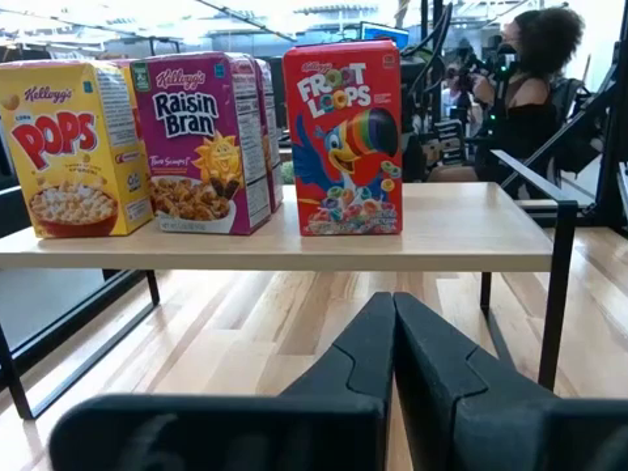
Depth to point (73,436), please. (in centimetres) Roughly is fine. I'd say 4 centimetres.
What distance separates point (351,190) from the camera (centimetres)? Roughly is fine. It's 29 centimetres away.
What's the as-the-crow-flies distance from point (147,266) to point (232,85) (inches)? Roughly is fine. Just about 5 inches.
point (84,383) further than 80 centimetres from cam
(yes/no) no
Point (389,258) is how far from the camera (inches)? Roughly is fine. 11 inches.
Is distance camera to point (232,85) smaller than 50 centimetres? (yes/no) yes
